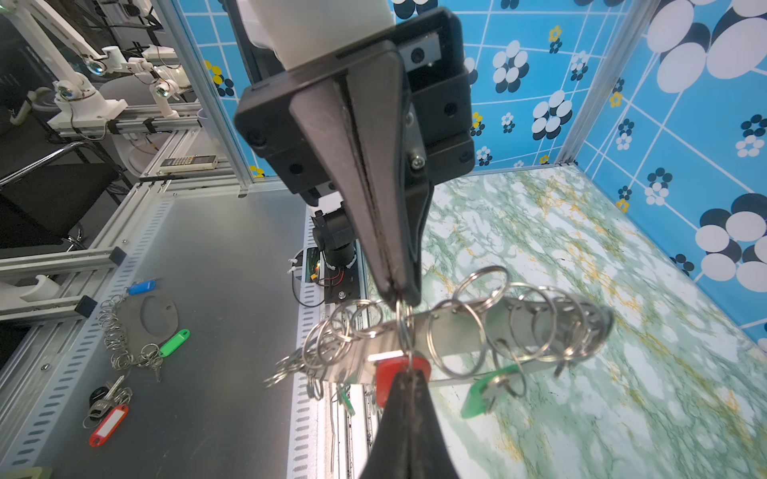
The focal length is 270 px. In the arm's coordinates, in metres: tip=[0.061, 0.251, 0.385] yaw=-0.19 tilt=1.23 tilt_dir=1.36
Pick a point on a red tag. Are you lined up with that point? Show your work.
Red tag: pixel (388, 375)
Where the gripper would land if lowered straight down: (385, 475)
Error right in the picture ≈ -0.005 m
Error up in the picture ≈ 0.001 m
Picture right, in the arm's axes = (cos(yaw), sin(yaw)) = (cos(-0.19), sin(-0.19)) = (0.982, -0.189)
Picture up, in the arm's axes = (-sin(yaw), cos(yaw)) = (0.189, 0.982)
Move = error right × picture right + error up × picture up = -0.005 × (0.982, -0.189) + 0.001 × (0.189, 0.982) = (-0.005, 0.002) m
Goal = tip + move = (0.061, 0.251) + (-0.005, 0.002) = (0.056, 0.253) m
Length of the move = √((-0.005)² + 0.002²) = 0.005 m
Lined up (within 0.02 m)? 0.005 < 0.02, so yes
